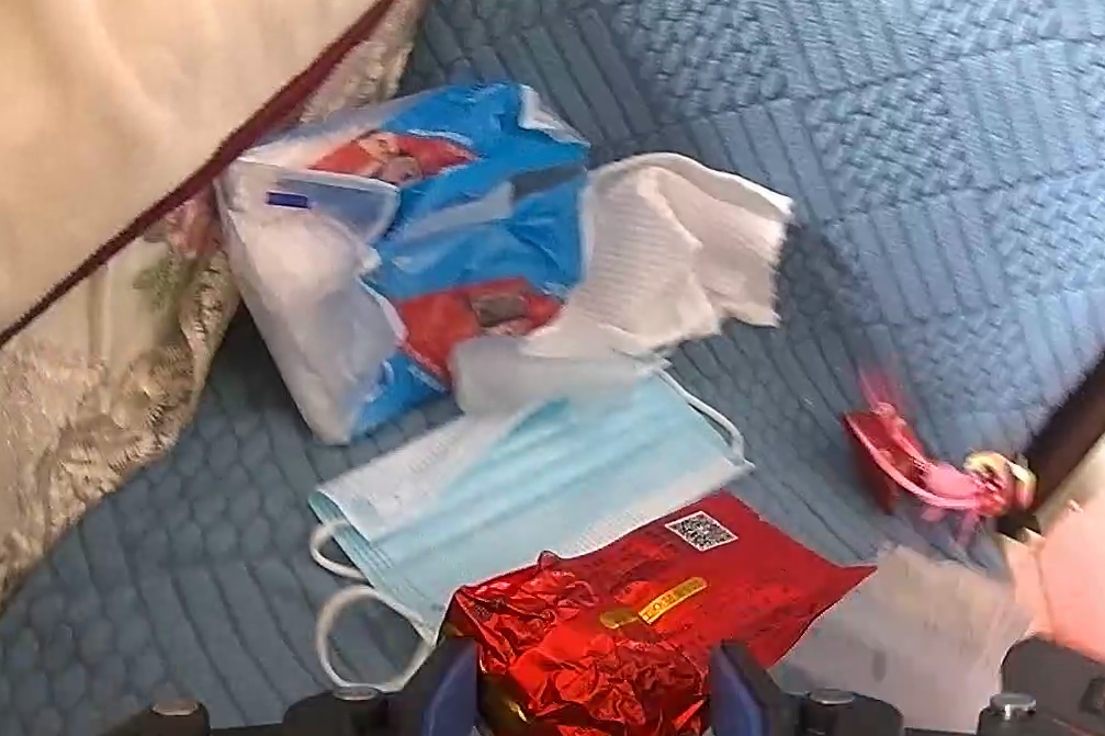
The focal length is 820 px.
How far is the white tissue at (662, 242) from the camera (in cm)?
35.5
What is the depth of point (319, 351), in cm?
23.6
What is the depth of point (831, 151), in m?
0.32
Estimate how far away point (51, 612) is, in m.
0.18
